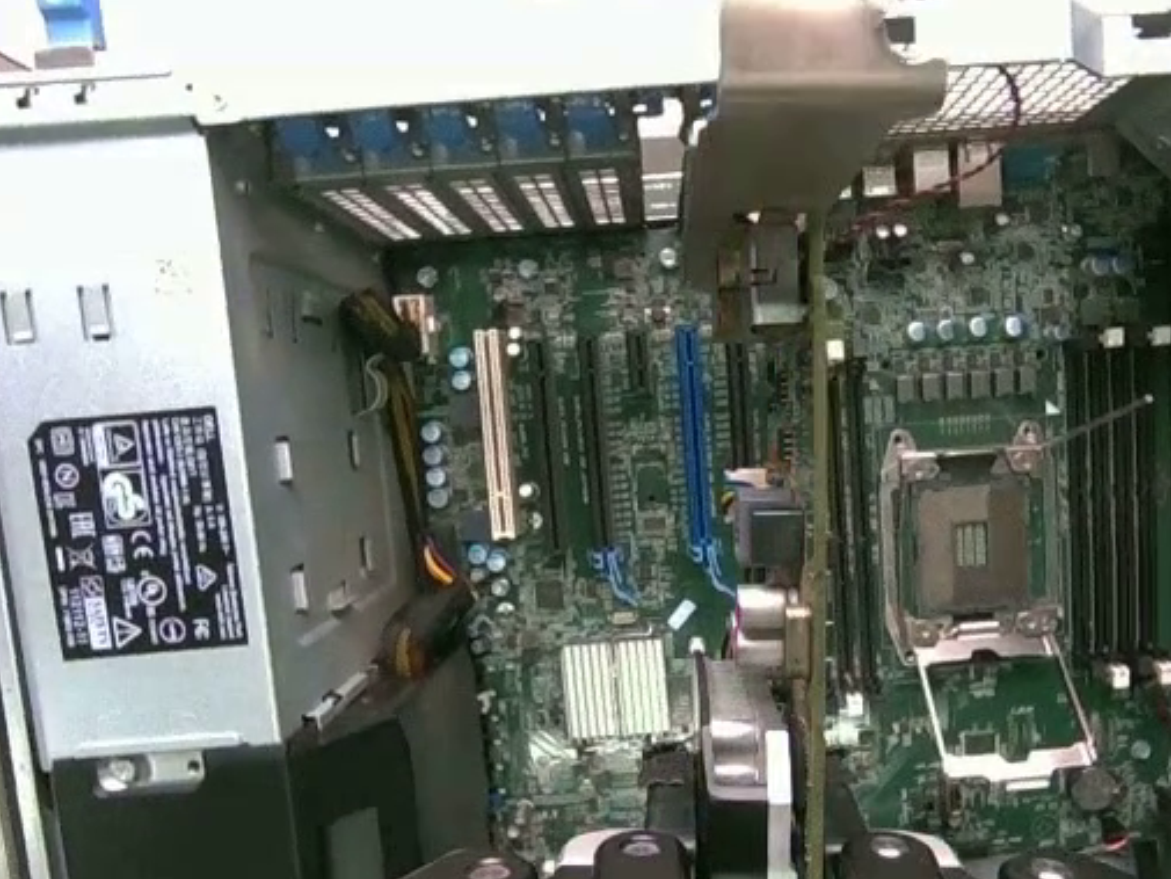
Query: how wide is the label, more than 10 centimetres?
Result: no
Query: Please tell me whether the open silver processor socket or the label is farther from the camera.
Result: the open silver processor socket
